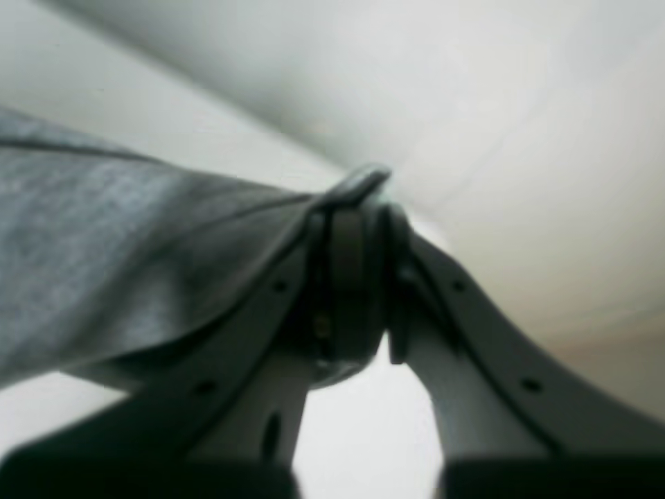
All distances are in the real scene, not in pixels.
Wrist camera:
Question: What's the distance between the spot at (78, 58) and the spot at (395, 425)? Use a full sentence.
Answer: The distance from the spot at (78, 58) to the spot at (395, 425) is 54.6 centimetres.

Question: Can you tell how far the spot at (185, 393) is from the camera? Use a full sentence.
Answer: The z-distance from the camera to the spot at (185, 393) is 5.9 centimetres.

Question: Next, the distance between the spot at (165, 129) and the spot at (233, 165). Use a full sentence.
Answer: The 3D distance between the spot at (165, 129) and the spot at (233, 165) comes to 8.0 centimetres.

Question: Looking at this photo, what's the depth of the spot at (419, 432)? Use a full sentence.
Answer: The distance from the camera to the spot at (419, 432) is 50.9 centimetres.

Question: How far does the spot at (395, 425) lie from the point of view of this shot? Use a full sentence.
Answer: The camera sees the spot at (395, 425) at a depth of 49.0 centimetres.

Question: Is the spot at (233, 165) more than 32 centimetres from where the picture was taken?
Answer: Yes

